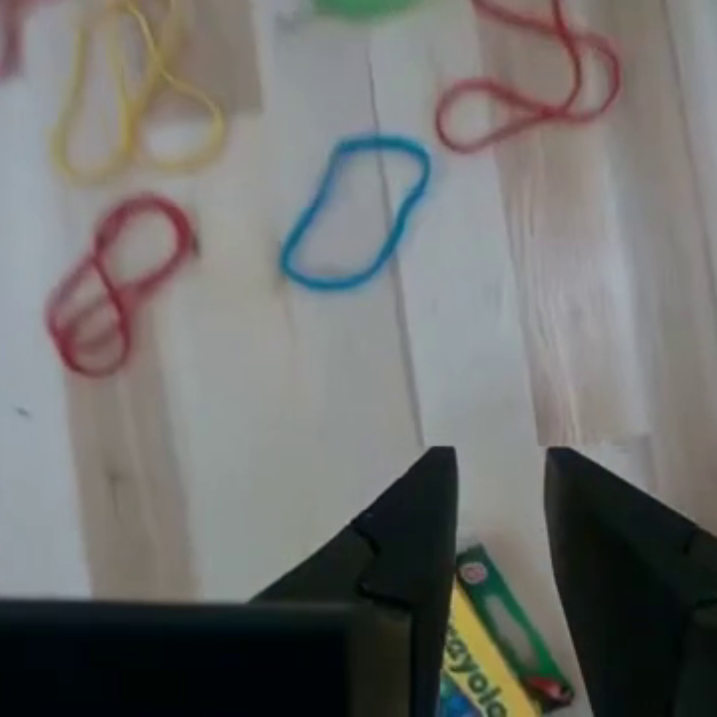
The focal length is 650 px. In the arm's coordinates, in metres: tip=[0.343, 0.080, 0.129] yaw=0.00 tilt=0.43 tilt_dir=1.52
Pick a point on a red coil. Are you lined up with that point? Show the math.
Red coil: pixel (92, 349)
Where the gripper would land: (460, 435)
Offset right in the image ~ -0.141 m
Offset up in the image ~ 0.032 m
Image right, in the arm's axes = (cos(yaw), sin(yaw)) = (cos(0.00), sin(0.00)) = (1.000, 0.000)
Image up, in the arm's axes = (-sin(yaw), cos(yaw)) = (0.000, 1.000)
Move = offset right * image right + offset up * image up = -0.141 * (1.000, 0.000) + 0.032 * (0.000, 1.000) = (-0.141, 0.032) m
Goal = tip + move = (0.343, 0.080) + (-0.141, 0.032) = (0.202, 0.112) m
Distance to move = sqrt((-0.141)**2 + 0.032**2) = 0.145 m
Lined up (within 0.02 m)? 0.145 >= 0.02, so no
